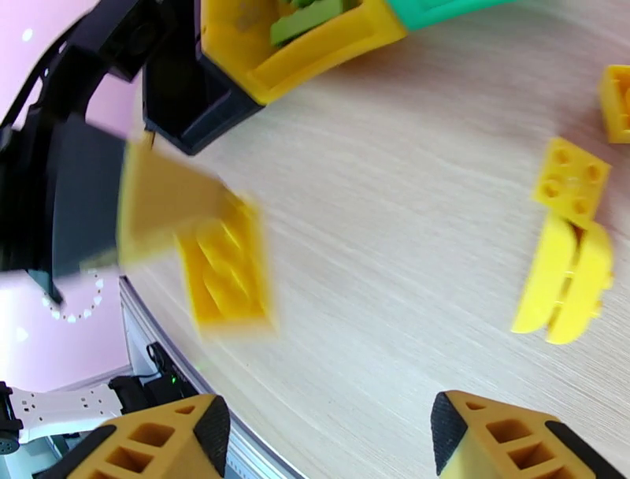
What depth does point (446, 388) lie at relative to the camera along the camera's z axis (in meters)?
0.204

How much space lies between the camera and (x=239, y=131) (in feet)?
0.957

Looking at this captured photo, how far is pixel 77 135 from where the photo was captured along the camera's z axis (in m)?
0.078

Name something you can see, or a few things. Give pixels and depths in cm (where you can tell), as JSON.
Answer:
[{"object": "black bin", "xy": [197, 119], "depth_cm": 25.8}, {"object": "green bin", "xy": [441, 10]}, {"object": "yellow bin", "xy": [331, 47], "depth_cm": 17.3}]

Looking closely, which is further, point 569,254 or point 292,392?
point 292,392

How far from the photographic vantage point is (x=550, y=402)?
0.512 ft

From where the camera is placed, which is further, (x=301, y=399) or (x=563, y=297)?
(x=301, y=399)

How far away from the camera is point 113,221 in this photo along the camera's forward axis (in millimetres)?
82

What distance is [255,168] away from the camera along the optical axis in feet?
0.935

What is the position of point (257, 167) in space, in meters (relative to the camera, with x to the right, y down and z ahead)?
(-0.060, -0.071, 0.284)

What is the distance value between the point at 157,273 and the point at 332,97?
396 mm

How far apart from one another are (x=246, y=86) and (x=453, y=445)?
0.235 metres

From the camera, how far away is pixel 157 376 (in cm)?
49.6

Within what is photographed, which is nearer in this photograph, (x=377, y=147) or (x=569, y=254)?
(x=569, y=254)

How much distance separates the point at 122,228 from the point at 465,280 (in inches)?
7.07

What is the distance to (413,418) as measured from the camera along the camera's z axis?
225 mm

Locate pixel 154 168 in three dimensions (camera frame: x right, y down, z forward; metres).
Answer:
(-0.052, -0.024, 0.088)

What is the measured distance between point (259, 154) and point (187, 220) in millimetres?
196
